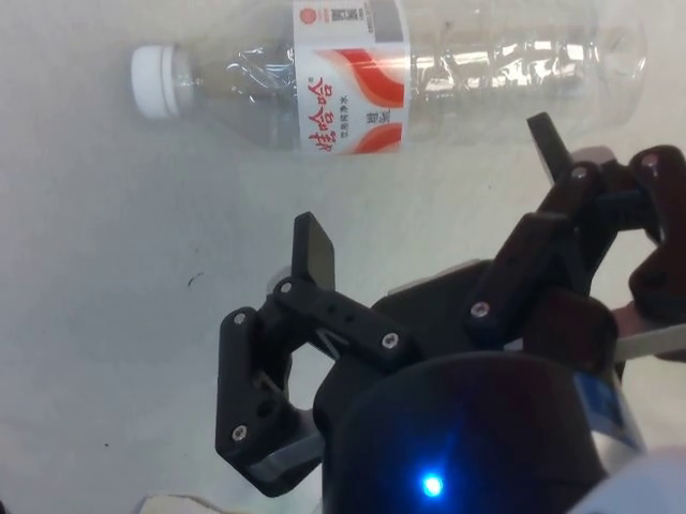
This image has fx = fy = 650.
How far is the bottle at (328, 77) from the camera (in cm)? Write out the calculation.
True span: about 22.6 cm
Edges: (132, 77), (642, 77)
Span in the image = 642 - 132 = 510 px
Distance = focal length * true span / span in the image = 650 * 22.6 / 510 = 28.8 cm
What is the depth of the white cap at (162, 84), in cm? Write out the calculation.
True span: about 3.1 cm
Edges: (162, 46), (162, 118)
Span in the image = 118 - 46 = 72 px
Distance = focal length * true span / span in the image = 650 * 3.1 / 72 = 28.0 cm
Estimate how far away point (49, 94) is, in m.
0.337
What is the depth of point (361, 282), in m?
0.440
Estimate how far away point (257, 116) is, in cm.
28.8
